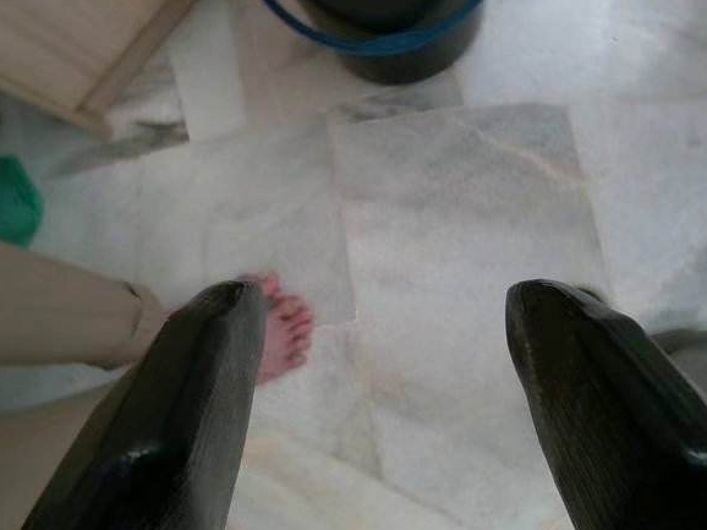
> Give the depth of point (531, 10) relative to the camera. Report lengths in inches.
27.1 in
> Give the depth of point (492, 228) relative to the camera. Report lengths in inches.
26.3 in
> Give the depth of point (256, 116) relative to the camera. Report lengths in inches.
31.2 in
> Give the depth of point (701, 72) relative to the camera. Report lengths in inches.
24.7 in
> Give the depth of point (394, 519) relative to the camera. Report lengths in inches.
26.3 in
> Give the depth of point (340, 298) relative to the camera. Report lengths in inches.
28.2 in
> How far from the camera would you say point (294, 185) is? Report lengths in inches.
29.8 in
